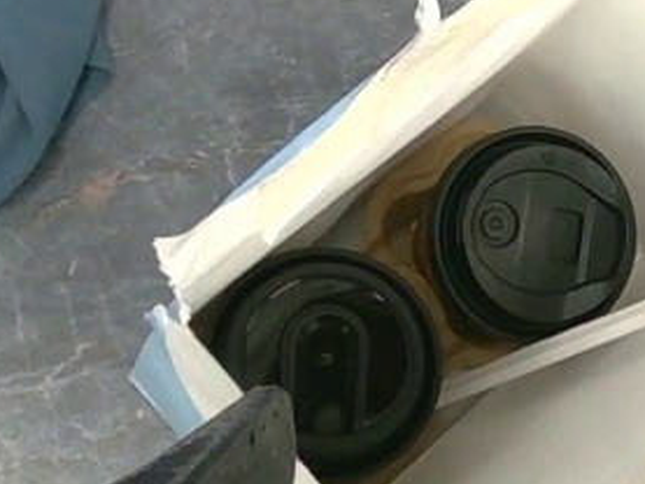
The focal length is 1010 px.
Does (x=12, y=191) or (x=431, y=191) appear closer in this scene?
(x=431, y=191)

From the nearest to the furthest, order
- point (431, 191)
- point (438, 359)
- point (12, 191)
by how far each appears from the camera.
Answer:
1. point (438, 359)
2. point (431, 191)
3. point (12, 191)

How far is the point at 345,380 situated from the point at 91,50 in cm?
21.4

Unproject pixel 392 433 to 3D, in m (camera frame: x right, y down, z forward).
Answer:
(0.026, 0.069, 0.360)

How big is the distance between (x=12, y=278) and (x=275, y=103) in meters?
0.145

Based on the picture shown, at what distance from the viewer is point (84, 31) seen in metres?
0.472

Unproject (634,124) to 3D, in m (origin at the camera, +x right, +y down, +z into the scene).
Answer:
(0.130, -0.049, 0.406)

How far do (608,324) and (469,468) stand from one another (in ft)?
0.255

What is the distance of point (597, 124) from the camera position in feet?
1.394

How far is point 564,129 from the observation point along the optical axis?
17.46 inches

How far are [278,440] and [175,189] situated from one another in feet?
1.184

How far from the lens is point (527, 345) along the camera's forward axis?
411 mm

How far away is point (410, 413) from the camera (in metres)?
0.365

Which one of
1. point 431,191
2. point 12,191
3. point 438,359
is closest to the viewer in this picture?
point 438,359

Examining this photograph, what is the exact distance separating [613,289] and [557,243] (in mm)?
30

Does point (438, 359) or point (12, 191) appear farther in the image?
point (12, 191)

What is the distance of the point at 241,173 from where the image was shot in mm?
499

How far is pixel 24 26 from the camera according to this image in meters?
0.453

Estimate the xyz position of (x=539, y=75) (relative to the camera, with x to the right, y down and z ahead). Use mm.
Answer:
(95, -73, 434)

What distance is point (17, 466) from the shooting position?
453 mm

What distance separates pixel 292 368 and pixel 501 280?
0.289 feet

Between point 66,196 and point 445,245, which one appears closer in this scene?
point 445,245

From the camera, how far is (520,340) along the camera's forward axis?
410 millimetres
